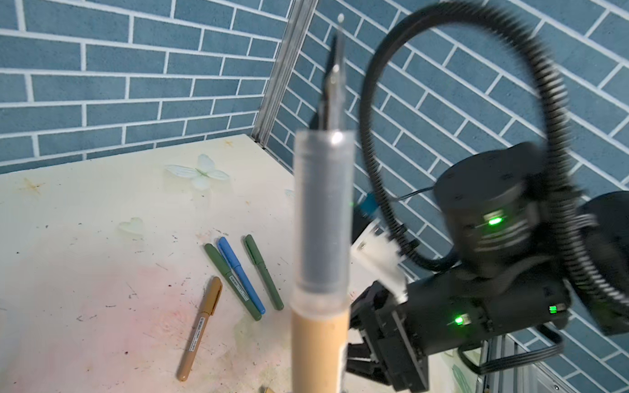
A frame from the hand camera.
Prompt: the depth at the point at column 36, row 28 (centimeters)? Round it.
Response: Around 37 centimeters.

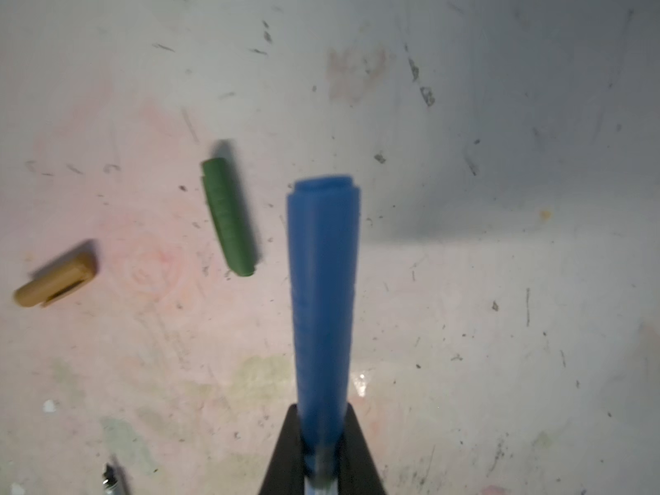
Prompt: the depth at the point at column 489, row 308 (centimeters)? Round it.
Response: Around 15 centimeters.

